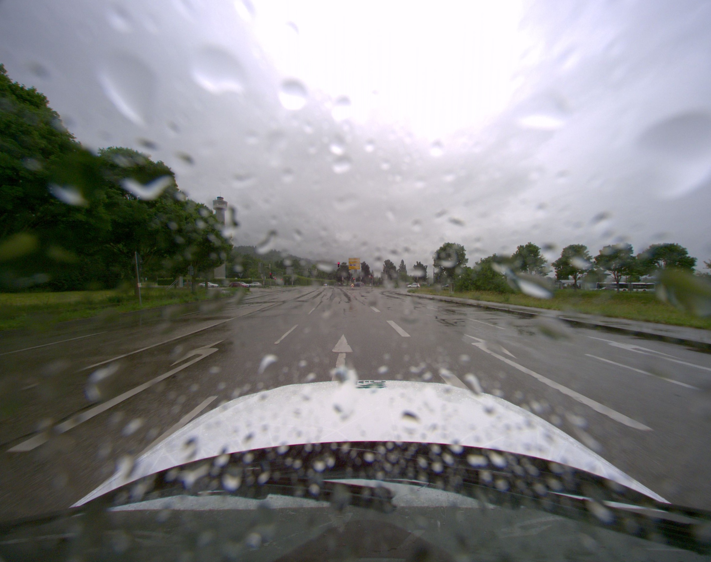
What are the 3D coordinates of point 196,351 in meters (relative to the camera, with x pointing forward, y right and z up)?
(6.07, -3.75, -1.63)

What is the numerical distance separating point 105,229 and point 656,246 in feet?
275

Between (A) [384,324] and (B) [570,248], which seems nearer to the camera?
(A) [384,324]

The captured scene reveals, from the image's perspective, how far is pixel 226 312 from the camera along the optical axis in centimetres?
1459

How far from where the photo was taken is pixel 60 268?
4374 cm

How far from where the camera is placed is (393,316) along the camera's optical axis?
1149 centimetres

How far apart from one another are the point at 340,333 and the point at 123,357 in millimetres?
5025

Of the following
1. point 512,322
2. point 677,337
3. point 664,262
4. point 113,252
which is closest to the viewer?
point 677,337

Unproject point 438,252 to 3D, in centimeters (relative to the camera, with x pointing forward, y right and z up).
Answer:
(5299, 1551, 532)

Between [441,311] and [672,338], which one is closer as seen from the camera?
[672,338]

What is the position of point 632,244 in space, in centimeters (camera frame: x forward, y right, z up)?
(5257, 5379, 671)

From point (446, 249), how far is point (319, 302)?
128ft

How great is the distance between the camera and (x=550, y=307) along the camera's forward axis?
44.4ft

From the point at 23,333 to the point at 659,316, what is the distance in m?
22.9

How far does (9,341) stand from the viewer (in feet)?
29.9

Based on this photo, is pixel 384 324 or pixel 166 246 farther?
pixel 166 246

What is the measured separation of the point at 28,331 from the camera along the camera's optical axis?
9.58 metres

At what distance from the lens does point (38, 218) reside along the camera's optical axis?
16121 mm

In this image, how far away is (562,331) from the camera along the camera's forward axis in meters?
8.13

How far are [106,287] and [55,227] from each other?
1912 inches

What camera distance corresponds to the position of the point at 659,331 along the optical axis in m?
7.45

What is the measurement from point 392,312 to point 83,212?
666 inches

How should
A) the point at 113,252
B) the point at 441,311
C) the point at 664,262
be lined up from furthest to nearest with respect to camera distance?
1. the point at 664,262
2. the point at 113,252
3. the point at 441,311
